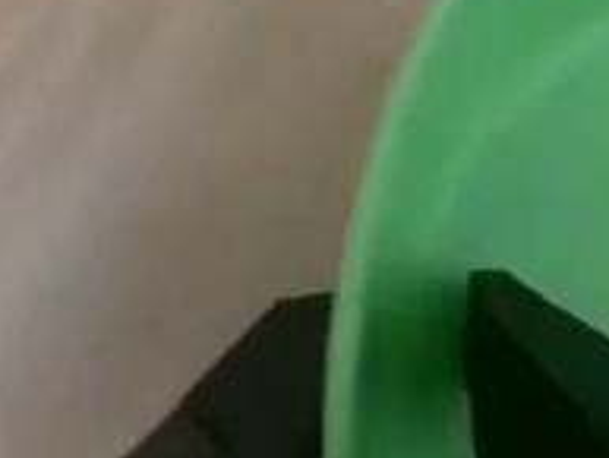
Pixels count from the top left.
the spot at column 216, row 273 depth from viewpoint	10.8 centimeters.
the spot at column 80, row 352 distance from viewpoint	10.6 centimeters.
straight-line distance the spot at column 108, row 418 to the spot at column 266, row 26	4.4 centimeters.
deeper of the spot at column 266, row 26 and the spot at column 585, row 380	The spot at column 266, row 26.
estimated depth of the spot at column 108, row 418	10.7 centimeters.
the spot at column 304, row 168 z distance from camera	10.9 centimeters.
